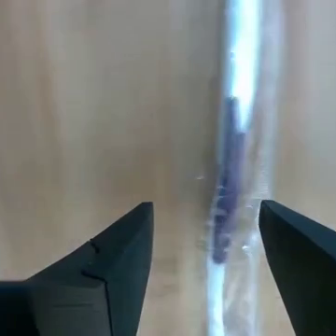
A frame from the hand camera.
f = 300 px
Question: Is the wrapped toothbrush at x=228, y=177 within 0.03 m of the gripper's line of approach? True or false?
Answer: True.

